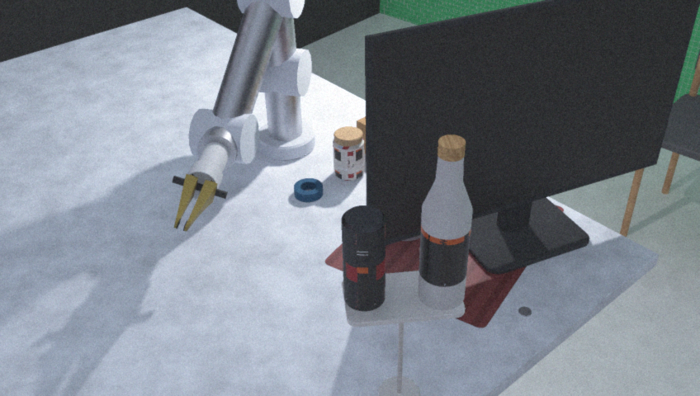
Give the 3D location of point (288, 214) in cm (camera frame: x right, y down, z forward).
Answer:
(-12.0, 3.1, 142.7)

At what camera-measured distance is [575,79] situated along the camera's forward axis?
1.202 meters

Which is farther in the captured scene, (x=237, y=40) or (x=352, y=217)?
(x=237, y=40)

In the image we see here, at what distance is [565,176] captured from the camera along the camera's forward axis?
132.4 cm

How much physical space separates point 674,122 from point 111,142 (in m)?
1.974

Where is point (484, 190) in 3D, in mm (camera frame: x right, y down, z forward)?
(232, -14, 1256)

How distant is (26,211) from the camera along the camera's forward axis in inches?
57.15

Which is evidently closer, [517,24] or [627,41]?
[517,24]

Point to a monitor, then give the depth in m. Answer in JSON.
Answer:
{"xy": [521, 114], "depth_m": 1.194}

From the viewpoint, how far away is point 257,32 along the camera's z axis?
54.49 inches

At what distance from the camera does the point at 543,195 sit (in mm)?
1328

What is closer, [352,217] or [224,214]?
[352,217]

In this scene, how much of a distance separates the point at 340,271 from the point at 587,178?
1.604ft

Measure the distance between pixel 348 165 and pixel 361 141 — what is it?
2.18 inches

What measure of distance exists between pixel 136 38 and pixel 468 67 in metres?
1.339

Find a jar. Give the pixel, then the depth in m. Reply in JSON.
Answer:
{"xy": [348, 153], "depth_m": 1.469}

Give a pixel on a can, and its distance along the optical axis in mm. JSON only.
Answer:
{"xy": [364, 257], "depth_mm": 867}

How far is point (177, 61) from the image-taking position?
6.567 ft

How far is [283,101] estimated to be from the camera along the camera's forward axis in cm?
152.6

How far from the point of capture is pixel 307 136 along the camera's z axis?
159.6cm
